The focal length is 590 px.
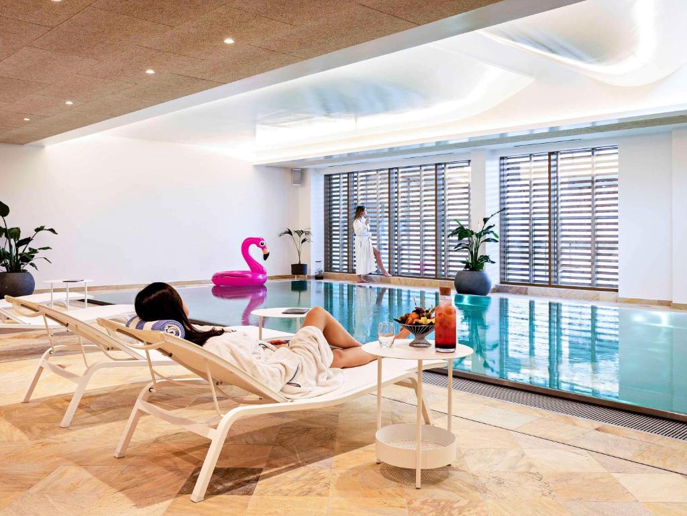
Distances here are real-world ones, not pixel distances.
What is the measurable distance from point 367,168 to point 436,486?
12312mm

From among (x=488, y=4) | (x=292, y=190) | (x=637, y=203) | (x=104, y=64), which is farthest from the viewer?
(x=292, y=190)

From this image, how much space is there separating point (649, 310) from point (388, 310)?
3966 millimetres

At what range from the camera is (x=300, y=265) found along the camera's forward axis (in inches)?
595

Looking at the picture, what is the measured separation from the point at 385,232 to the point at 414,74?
6440 millimetres

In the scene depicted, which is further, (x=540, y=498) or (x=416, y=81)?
(x=416, y=81)

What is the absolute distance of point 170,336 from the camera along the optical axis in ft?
8.57

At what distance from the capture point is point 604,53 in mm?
7078

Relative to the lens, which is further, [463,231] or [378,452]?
[463,231]

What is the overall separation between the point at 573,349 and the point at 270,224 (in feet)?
34.7

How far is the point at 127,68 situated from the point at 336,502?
4816 millimetres

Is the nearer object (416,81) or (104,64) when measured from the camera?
(104,64)

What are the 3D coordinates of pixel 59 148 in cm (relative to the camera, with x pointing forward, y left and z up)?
(1167, 562, 216)

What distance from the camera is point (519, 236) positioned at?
39.0 feet

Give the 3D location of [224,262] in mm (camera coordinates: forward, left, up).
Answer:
(14305, 2889, -106)

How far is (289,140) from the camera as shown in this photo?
13672 mm

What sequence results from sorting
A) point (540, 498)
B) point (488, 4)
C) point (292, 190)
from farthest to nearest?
point (292, 190) → point (488, 4) → point (540, 498)

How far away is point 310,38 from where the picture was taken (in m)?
4.84

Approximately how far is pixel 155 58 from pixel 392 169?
927 centimetres

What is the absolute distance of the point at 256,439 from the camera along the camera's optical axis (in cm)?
329

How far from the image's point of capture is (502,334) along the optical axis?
6.52 m

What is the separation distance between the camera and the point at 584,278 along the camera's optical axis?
11.1 meters

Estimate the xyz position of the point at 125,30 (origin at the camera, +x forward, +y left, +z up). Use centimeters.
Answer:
(464, 171, 179)
